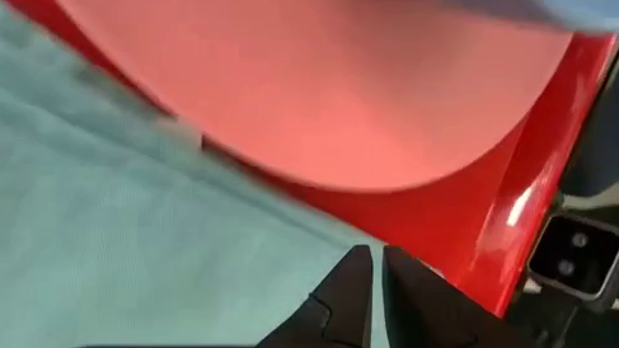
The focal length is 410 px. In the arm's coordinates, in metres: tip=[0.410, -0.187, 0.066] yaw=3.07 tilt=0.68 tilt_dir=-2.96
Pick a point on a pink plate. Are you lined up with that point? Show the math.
Pink plate: pixel (356, 84)
Where the gripper would land, going straight down: (292, 230)
Gap right in the image ≈ 0.022 m
Gap up in the image ≈ 0.050 m
Image right, in the arm's axes = (cos(yaw), sin(yaw)) = (cos(3.07), sin(3.07)) = (-0.997, 0.072)
Image up, in the arm's axes = (-sin(yaw), cos(yaw)) = (-0.072, -0.997)
Move = gap right × image right + gap up × image up = 0.022 × (-0.997, 0.072) + 0.050 × (-0.072, -0.997) = (-0.026, -0.048) m
Target = tip + move = (0.410, -0.187) + (-0.026, -0.048) = (0.384, -0.235) m
Length of the move = √((-0.026)² + (-0.048)²) = 0.055 m
Lined up (within 0.02 m)? 0.055 ≥ 0.02, so no
